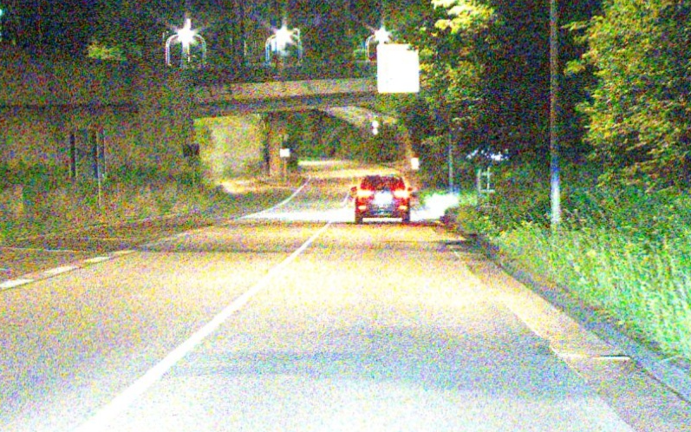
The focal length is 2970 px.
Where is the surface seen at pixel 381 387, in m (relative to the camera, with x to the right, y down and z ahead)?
(0.27, 1.24, 21.62)

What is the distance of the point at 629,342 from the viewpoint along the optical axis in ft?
88.9

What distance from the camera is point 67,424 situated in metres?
18.2

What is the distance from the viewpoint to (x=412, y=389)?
2117 cm

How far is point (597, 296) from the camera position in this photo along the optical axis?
33.5 meters

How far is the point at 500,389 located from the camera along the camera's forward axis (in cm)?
2178

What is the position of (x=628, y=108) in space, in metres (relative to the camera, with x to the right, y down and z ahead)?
(4.29, -1.61, 44.93)

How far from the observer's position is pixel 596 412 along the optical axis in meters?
19.5

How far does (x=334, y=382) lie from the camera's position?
22.0 meters

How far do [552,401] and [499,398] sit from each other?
1.64 feet

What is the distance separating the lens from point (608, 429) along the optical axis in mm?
18193

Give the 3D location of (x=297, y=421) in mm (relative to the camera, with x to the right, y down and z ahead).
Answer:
(-295, 1267, 18499)

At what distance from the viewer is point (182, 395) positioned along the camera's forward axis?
20743mm

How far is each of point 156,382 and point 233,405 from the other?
2022 mm
